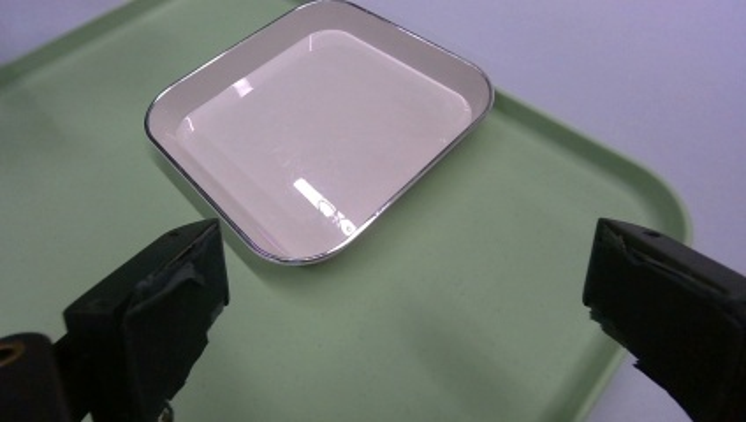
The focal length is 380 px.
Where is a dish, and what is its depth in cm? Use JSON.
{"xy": [317, 123], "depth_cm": 21.8}
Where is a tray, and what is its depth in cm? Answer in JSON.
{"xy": [458, 264], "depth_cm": 16.8}
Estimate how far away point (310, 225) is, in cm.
18.4
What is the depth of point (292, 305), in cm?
16.5
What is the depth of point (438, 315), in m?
0.16
